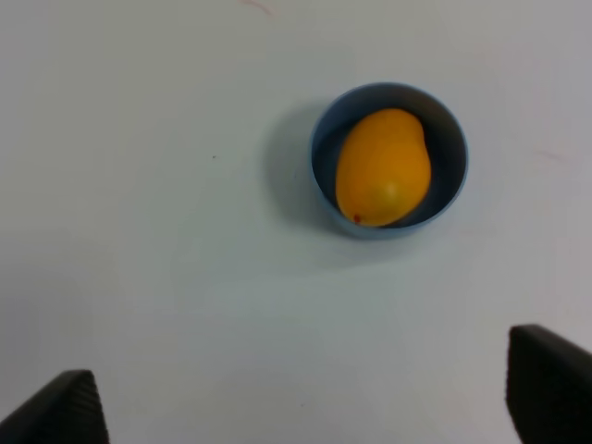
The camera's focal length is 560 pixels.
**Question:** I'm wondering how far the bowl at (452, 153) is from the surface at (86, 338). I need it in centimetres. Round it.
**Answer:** 30 centimetres

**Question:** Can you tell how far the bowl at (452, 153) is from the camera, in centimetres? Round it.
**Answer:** 42 centimetres

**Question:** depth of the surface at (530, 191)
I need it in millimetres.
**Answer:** 447 millimetres

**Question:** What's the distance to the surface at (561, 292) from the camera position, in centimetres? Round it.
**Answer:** 42 centimetres

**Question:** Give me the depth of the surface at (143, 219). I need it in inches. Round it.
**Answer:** 17 inches

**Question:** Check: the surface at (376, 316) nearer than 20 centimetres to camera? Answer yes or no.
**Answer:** no

